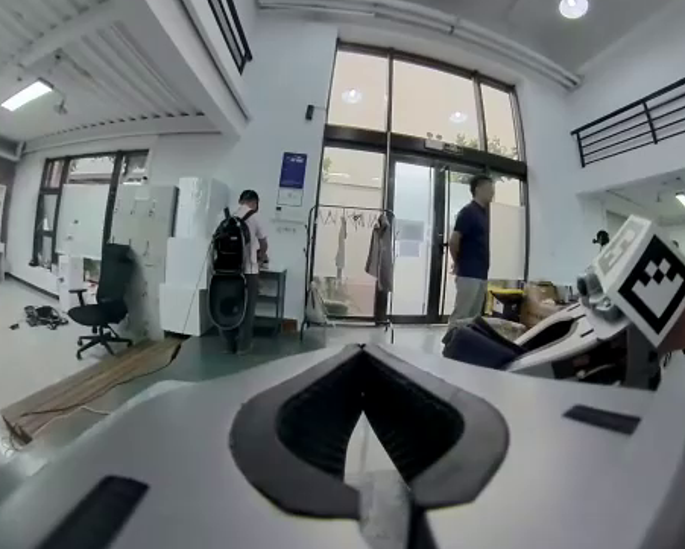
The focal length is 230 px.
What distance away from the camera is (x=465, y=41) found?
2.171 m

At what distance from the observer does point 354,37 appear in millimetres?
2338

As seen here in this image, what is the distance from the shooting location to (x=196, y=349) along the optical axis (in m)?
1.880

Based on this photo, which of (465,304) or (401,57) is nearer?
(465,304)

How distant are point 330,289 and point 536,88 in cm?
487.8

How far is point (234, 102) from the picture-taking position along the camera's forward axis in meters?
1.915

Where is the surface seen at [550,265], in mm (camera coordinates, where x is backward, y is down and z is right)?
(-2759, -13, 3165)

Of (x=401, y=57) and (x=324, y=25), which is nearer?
(x=324, y=25)

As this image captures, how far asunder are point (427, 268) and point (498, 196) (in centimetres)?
163.7

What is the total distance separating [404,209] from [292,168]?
152.1 centimetres

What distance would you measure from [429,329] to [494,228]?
5.842 feet

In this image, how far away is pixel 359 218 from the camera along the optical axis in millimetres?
2671

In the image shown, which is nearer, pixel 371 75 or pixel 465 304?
pixel 465 304

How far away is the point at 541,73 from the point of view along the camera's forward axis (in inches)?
88.36

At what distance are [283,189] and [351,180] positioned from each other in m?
0.881

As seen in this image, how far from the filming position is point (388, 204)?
2.791 meters

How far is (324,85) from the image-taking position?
7.613ft

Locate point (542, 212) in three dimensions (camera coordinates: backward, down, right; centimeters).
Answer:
(-265.2, -82.6, 302.0)

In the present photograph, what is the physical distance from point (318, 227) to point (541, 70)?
4806 millimetres

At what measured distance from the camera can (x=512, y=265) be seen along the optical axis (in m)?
3.052

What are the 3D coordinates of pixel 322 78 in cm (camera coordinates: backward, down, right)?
(-230.3, -250.5, -29.8)
